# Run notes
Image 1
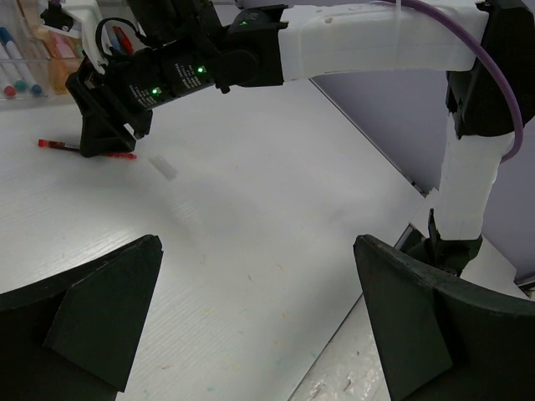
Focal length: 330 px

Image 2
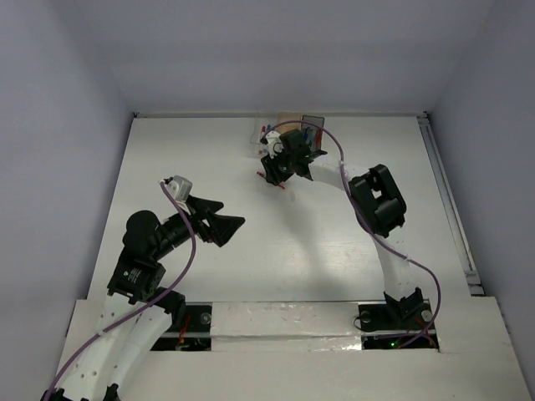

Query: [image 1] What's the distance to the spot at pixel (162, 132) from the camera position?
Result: 50.6cm
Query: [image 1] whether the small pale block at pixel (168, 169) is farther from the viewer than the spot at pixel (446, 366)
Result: Yep
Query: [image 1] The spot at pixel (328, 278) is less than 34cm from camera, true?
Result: Nope
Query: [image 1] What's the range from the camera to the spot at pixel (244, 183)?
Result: 53.0cm
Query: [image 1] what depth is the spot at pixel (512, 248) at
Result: 75.6cm
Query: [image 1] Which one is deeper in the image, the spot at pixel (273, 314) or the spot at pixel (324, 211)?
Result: The spot at pixel (324, 211)
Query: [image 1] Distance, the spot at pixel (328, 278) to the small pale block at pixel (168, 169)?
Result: 29.3cm
